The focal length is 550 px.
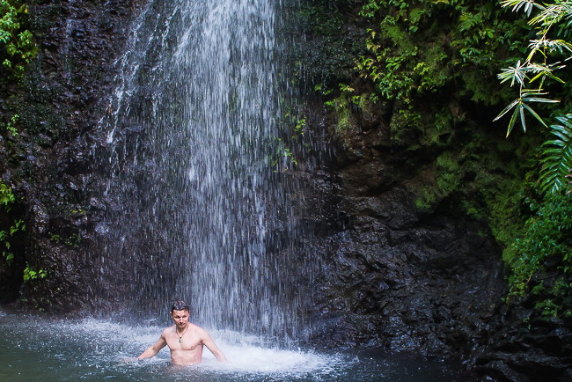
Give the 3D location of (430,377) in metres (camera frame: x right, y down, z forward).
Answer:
(1.63, 2.10, 6.21)

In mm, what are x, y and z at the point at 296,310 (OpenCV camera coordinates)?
(153, 1848, 8426)

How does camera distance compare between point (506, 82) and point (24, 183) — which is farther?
point (24, 183)

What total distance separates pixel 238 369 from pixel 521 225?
3.99m

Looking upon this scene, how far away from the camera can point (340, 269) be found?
853cm

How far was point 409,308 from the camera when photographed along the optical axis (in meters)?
7.82

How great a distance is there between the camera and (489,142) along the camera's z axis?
7.91m

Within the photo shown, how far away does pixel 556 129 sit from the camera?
405 cm

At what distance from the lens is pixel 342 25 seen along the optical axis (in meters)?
9.22

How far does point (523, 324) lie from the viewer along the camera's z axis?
619 centimetres

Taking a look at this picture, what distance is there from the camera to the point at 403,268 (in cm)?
821

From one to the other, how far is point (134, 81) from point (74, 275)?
3565mm

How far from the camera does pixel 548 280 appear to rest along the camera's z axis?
617 centimetres

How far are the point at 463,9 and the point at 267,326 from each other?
17.3ft

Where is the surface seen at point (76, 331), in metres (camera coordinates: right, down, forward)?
(-3.10, 2.07, 7.79)

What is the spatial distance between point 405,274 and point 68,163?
5960mm

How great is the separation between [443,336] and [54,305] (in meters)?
6.27

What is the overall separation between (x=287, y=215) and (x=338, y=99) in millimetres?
2026

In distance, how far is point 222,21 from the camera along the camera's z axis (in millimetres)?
9668

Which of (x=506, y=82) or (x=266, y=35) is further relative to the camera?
(x=266, y=35)
